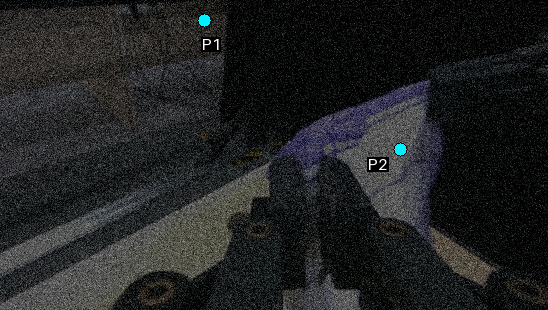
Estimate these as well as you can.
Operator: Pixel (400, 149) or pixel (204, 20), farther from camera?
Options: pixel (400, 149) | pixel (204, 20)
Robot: pixel (204, 20)
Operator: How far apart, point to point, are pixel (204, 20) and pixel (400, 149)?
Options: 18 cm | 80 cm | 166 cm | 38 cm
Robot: 166 cm
